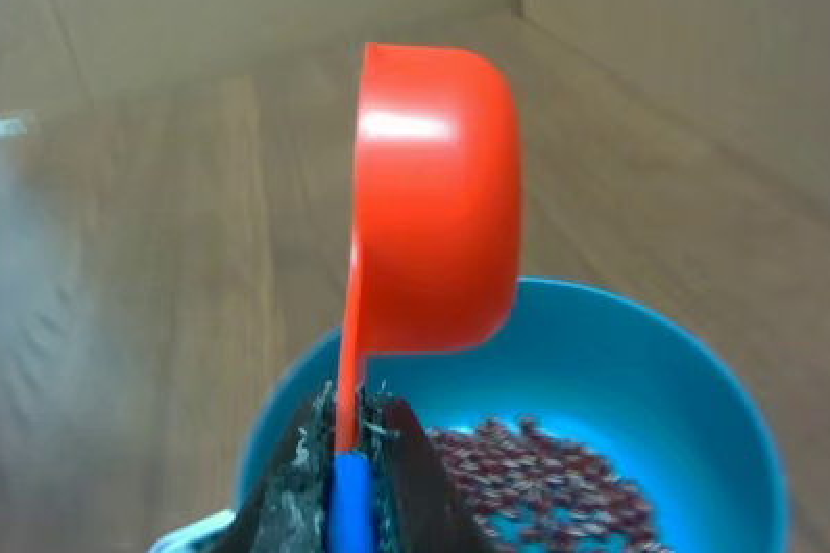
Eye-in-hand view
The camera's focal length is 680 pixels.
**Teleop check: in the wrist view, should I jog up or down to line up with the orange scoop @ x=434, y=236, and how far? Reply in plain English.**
To bring the jaws onto the orange scoop @ x=434, y=236 vertically in the wrist view, the gripper should travel 1.0 inches up.

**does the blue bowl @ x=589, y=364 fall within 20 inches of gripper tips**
yes

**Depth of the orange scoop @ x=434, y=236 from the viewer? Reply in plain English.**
The orange scoop @ x=434, y=236 is at a depth of 3.8 inches.

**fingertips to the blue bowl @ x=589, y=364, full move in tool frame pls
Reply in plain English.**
Measured from the fingertips in the tool frame, the blue bowl @ x=589, y=364 lies 3.5 inches right, 4.5 inches down and 6.0 inches forward.

